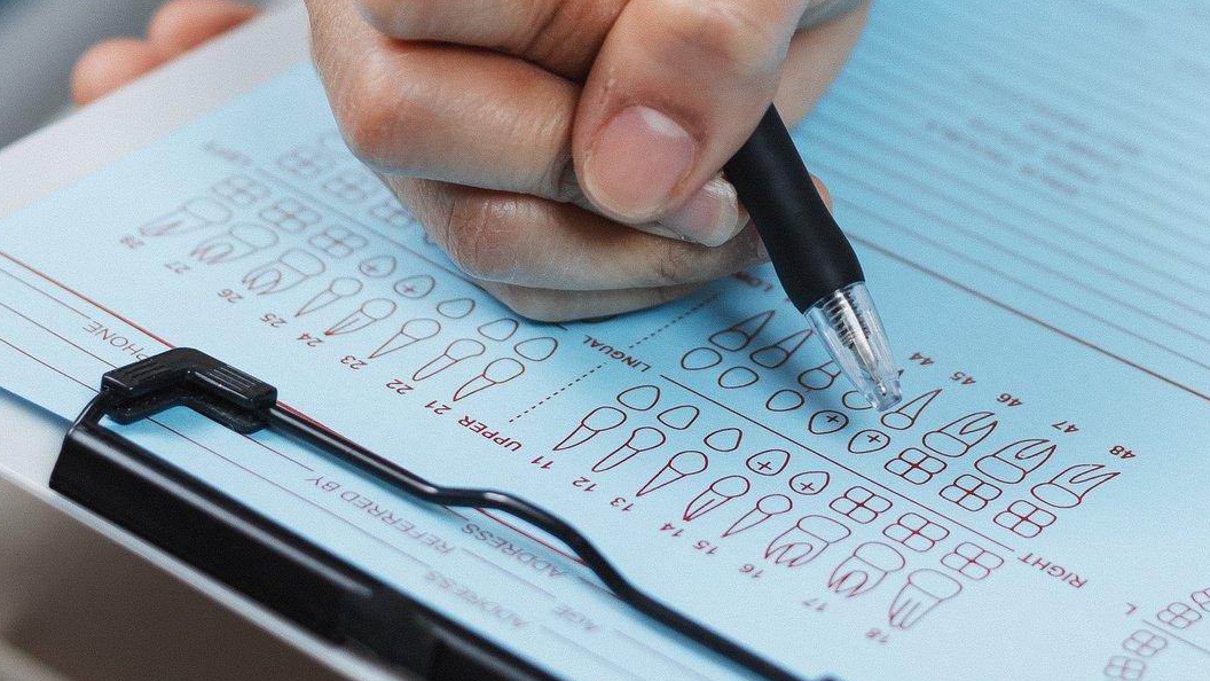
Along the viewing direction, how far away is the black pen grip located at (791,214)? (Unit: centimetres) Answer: About 50.6 centimetres
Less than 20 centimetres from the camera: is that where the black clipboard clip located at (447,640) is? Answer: Nope
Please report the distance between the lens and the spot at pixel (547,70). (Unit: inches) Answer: About 20.1 inches
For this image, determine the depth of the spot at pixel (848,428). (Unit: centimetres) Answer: About 50.6 centimetres
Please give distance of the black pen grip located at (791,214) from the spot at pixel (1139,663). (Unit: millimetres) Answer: About 73 millimetres
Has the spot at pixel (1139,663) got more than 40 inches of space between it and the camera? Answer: Nope
